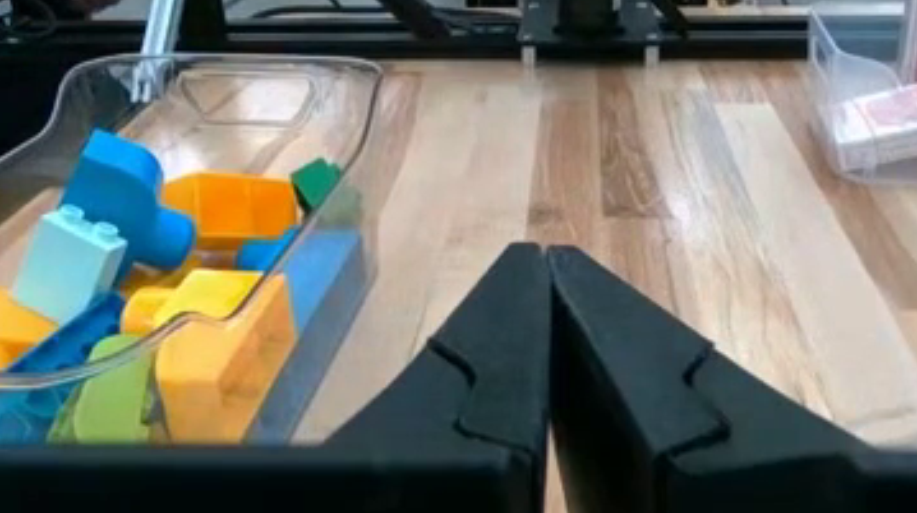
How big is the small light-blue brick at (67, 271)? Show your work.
Real size ≈ 3.9 cm
Edges: (48, 314), (89, 224)
Apparent size = √((89 − 48)² + (314 − 224)²) = 99 px
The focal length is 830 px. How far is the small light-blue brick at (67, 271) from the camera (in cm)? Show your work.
Depth = focal length × real size ÷ apparent size = 830 × 3.9 ÷ 99 = 32.7 cm
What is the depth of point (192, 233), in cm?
37.7
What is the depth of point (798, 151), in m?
0.554
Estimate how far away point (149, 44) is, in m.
0.725
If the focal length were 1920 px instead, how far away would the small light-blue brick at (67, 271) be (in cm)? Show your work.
Depth = focal length × real size ÷ apparent size = 1920 × 3.9 ÷ 99 = 75.6 cm
